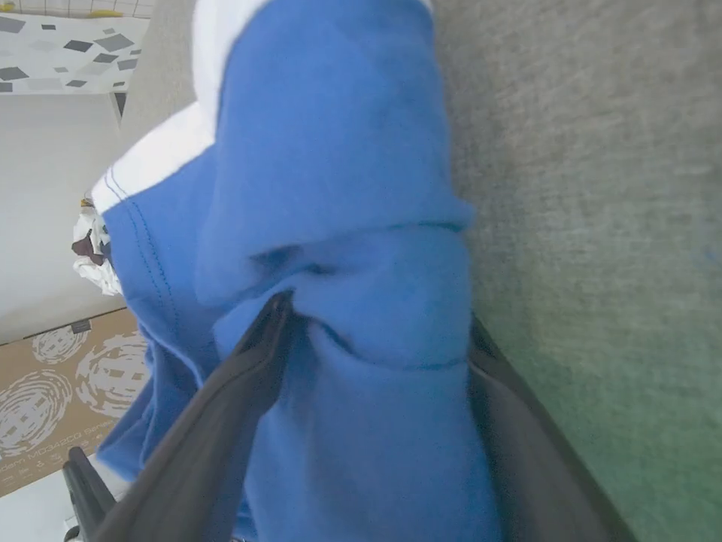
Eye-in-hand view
Tell me the distance between the camera and the spot at pixel 602,180. Give it in centimeters. A rough figure will do. 8 centimetres
Tell me the distance between the camera and the spot at pixel 706,409. Give it in centimeters. A rough figure will do. 8 centimetres
Tell me the distance between the camera and the spot at pixel 16,28. Give it in centimeters. A rough figure will do. 86 centimetres
